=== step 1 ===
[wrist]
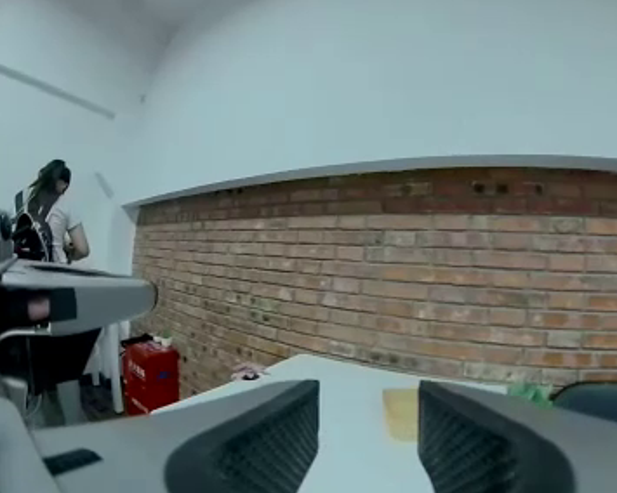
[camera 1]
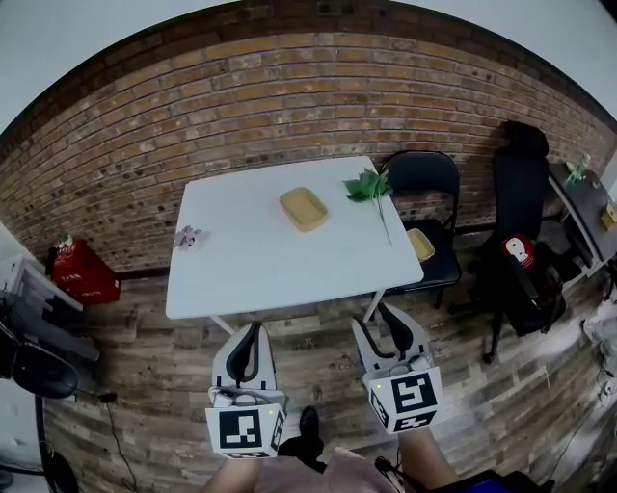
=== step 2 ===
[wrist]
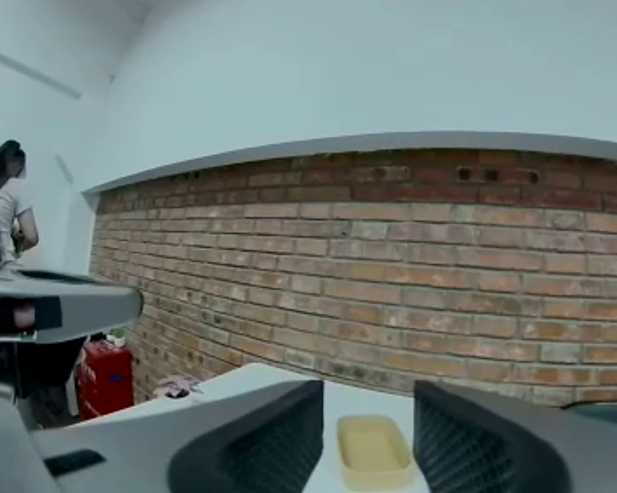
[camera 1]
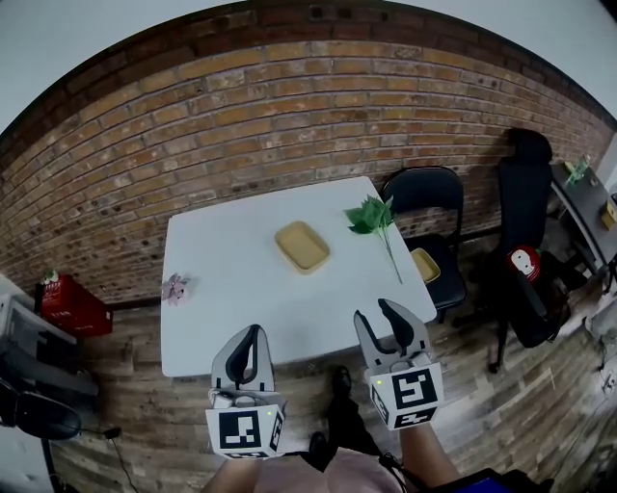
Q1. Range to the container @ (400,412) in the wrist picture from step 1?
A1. 0.51 m

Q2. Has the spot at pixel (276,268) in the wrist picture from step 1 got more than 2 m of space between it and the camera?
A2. No

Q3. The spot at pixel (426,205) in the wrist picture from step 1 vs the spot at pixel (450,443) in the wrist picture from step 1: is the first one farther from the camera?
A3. Yes

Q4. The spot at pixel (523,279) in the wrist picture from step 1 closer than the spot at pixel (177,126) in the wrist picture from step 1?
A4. Yes

